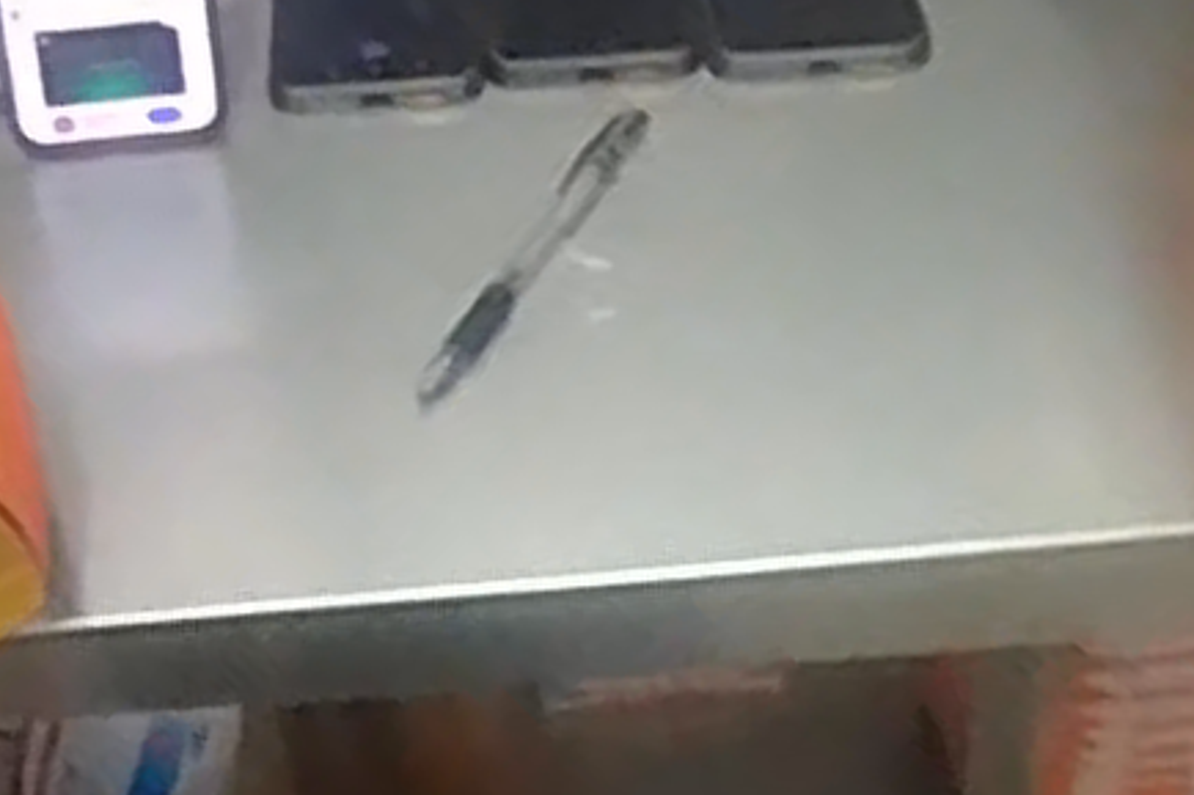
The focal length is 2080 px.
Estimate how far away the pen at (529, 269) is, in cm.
68.6
